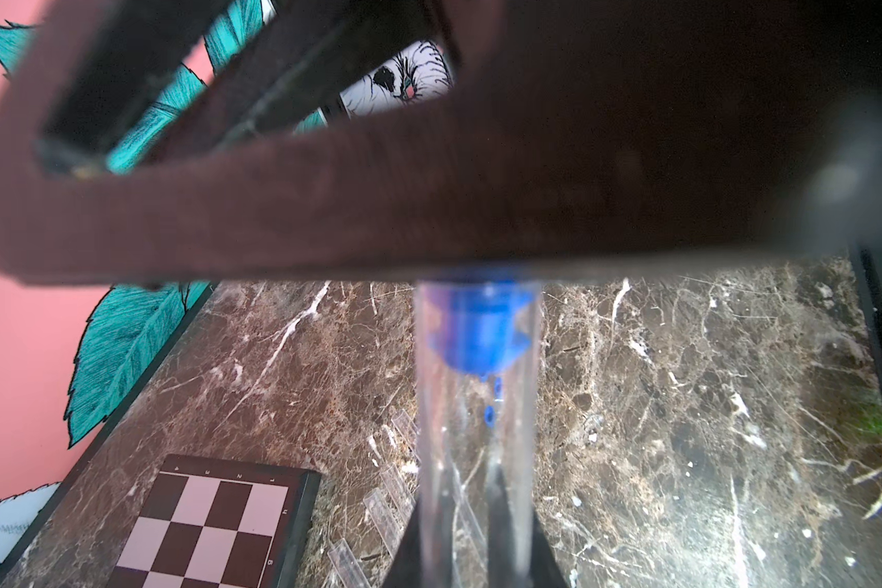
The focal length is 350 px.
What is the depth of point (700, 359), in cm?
33.9
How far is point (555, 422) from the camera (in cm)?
32.7
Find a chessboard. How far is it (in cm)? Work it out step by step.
Location: (213, 546)
Edges: (132, 529), (303, 549)
Size in the image = sqrt((303 - 132)^2 + (549 - 529)^2) = 172 px
Physical size ≈ 14.8 cm
Depth = focal length * physical size / size in the image = 350 * 14.8 / 172 = 30.1 cm
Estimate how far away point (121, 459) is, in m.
0.354
